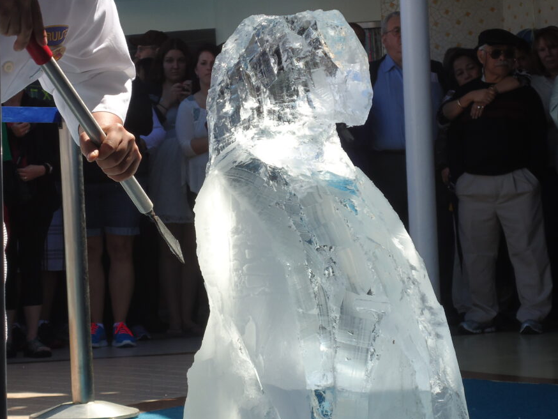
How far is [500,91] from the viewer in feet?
17.8

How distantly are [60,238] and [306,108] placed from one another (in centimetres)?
402

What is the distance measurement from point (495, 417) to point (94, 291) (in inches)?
122

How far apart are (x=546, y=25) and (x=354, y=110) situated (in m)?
6.03

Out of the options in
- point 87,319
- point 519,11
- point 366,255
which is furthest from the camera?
point 519,11

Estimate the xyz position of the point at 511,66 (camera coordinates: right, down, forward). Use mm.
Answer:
(1393, -857, 5436)

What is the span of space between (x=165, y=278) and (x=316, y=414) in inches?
170

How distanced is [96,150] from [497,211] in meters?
3.96

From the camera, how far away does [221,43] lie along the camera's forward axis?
806 cm

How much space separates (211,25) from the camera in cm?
836

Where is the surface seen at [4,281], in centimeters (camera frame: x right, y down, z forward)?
(-28, 7, 92)

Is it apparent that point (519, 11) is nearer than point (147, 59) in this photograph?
No

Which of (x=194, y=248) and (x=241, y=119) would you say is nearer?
(x=241, y=119)

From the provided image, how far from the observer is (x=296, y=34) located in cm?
196

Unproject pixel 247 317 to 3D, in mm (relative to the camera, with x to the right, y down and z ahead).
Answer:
(-60, 203, 1710)

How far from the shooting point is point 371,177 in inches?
217

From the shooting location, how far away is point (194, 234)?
6.05 meters

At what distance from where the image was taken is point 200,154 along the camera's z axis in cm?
570

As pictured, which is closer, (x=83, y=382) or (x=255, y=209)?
(x=255, y=209)

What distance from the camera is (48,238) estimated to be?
563 cm

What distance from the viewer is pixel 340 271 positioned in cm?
172

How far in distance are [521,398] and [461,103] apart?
250cm

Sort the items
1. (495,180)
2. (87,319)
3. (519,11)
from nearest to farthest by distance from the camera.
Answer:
(87,319) < (495,180) < (519,11)
